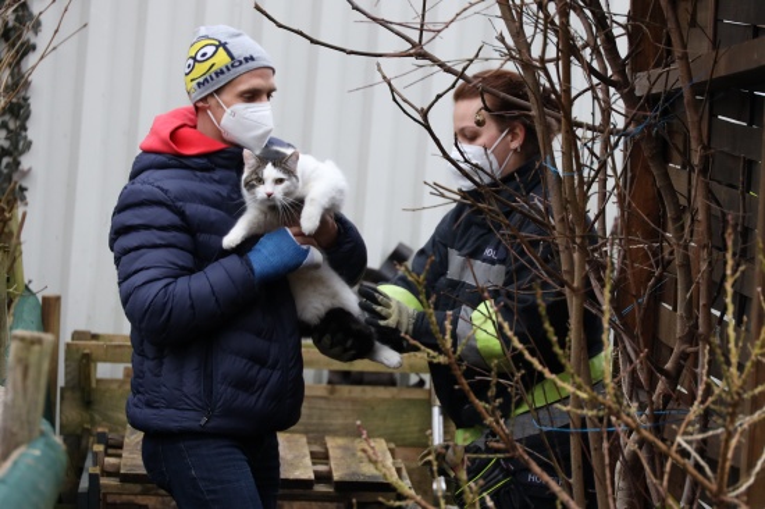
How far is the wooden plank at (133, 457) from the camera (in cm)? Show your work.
Edges: (129, 425), (129, 482)
Actual size ≈ 23.7 cm
Size in pixels = 482 − 425 = 57 px
Focal length ≈ 1310 px
Depth = focal length × actual size ÷ size in pixels = 1310 × 23.7 ÷ 57 = 544.7 cm
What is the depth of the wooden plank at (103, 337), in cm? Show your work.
Edges: (71, 335), (129, 337)
Actual size ≈ 30.2 cm
Size in pixels = √((129 − 71)² + (337 − 335)²) = 58 px
Depth = focal length × actual size ÷ size in pixels = 1310 × 30.2 ÷ 58 = 682.1 cm
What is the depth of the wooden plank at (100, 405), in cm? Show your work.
Edges: (60, 406), (125, 406)
Actual size ≈ 31.7 cm
Size in pixels = 125 − 60 = 65 px
Depth = focal length × actual size ÷ size in pixels = 1310 × 31.7 ÷ 65 = 638.9 cm
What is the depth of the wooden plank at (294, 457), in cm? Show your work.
Edges: (295, 433), (297, 488)
Actual size ≈ 23.6 cm
Size in pixels = √((297 − 295)² + (488 − 433)²) = 55 px
Depth = focal length × actual size ÷ size in pixels = 1310 × 23.6 ÷ 55 = 562.1 cm
